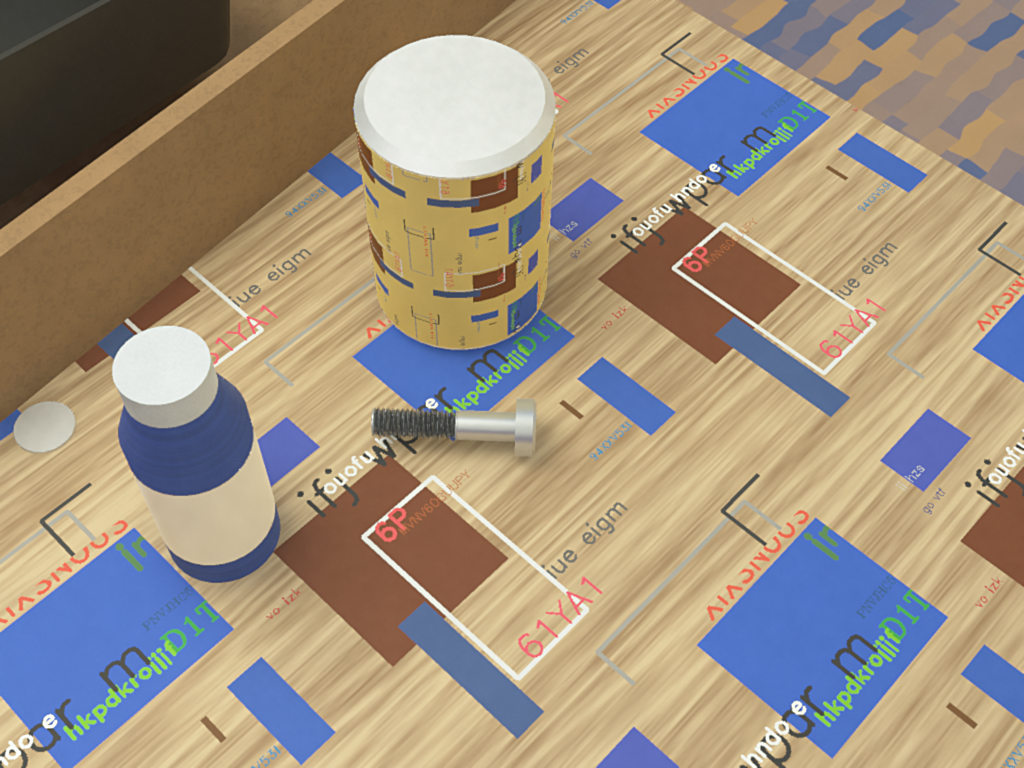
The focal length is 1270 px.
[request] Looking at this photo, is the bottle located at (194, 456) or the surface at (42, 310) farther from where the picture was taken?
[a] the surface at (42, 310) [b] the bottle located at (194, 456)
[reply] a
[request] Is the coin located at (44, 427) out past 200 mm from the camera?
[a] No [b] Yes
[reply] b
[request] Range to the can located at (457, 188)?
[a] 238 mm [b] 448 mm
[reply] b
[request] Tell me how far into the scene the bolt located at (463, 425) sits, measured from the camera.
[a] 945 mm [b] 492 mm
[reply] b
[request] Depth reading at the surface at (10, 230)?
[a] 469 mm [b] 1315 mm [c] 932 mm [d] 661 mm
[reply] a
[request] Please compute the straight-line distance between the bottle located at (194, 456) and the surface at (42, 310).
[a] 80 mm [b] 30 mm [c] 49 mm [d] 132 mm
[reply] d
